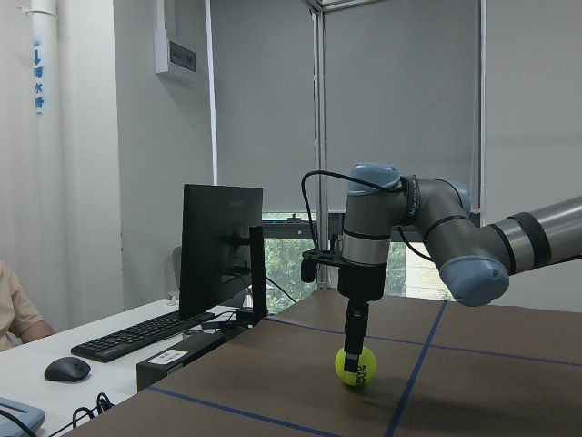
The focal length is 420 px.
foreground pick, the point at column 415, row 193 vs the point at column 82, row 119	the point at column 415, row 193
